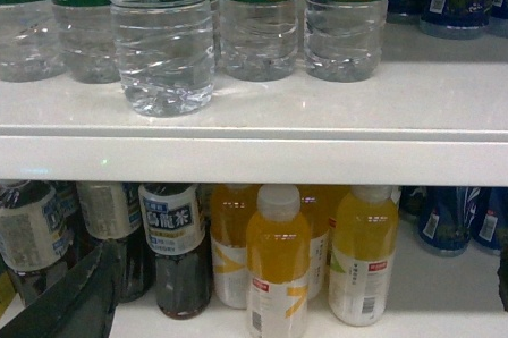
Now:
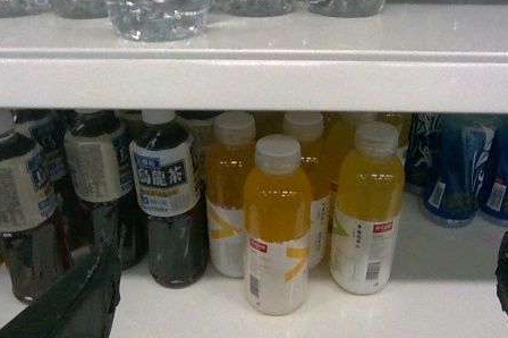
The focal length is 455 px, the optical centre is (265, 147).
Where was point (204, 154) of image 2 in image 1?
[209, 193]
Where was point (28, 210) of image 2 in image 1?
[44, 251]
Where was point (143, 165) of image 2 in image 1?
[152, 208]
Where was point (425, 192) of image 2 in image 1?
[420, 222]
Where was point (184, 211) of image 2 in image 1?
[190, 250]
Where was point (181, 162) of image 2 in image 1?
[188, 206]
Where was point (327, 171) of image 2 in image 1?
[325, 210]
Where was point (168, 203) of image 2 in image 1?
[175, 243]
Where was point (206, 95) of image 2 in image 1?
[213, 169]
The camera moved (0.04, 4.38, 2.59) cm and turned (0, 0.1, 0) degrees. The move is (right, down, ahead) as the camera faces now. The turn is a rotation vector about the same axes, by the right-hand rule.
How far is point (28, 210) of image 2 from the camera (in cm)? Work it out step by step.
Same point in image 1: (44, 251)
Lens distortion: small
With the camera's turn undone = (44, 251) rotated by (0, -0.1, 0) degrees = (43, 251)
Parallax in y = 251 - 210 = 41 px
Pixels from centre = 251 - 147 = 104 px
Depth = (focal length * move down - pixels from centre * move ahead) / parallax = (455 * 4.38 - 104 * 2.59) / 41 = (1992.9 - 269.36) / 41 = 1723.54 / 41 = 42.0 cm
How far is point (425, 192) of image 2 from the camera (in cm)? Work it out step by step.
Same point in image 1: (420, 222)
Lens distortion: small
With the camera's turn undone = (420, 222) rotated by (0, -0.1, 0) degrees = (419, 222)
Parallax in y = 222 - 192 = 30 px
Pixels from centre = 222 - 147 = 75 px
Depth = (focal length * move down - pixels from centre * move ahead) / parallax = (455 * 4.38 - 75 * 2.59) / 30 = (1992.9 - 194.25) / 30 = 1798.65 / 30 = 60.0 cm
